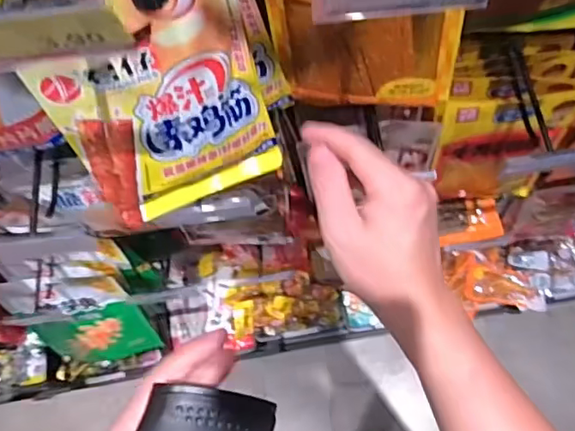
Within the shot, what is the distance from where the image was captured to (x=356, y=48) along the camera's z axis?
49.3 centimetres

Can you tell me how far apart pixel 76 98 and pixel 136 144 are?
0.201ft

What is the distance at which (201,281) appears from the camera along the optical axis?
135.5 cm

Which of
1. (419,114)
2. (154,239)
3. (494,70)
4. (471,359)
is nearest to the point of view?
(471,359)

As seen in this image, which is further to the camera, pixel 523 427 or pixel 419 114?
pixel 419 114

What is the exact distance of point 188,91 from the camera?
45.9 centimetres

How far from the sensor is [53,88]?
0.432 meters

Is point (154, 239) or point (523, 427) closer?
point (523, 427)

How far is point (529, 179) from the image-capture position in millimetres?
798

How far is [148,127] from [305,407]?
3.768 feet

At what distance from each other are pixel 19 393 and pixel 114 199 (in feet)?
3.342

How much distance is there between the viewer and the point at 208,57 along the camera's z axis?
0.451m

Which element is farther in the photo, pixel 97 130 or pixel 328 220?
pixel 97 130

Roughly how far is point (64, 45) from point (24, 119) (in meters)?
0.251

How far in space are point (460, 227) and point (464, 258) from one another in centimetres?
44.8

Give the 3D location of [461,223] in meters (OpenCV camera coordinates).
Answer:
(0.287, 0.013, 0.882)

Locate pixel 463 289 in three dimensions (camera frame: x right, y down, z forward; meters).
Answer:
(0.414, 0.173, 1.258)

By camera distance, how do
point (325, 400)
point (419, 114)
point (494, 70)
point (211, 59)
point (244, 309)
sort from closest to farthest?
point (211, 59)
point (494, 70)
point (419, 114)
point (244, 309)
point (325, 400)

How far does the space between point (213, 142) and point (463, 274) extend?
91.7 cm

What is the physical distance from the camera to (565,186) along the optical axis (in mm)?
920

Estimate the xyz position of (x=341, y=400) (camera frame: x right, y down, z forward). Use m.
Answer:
(0.145, 0.474, 1.433)

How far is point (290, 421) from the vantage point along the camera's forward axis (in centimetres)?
146.2

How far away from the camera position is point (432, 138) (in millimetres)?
650
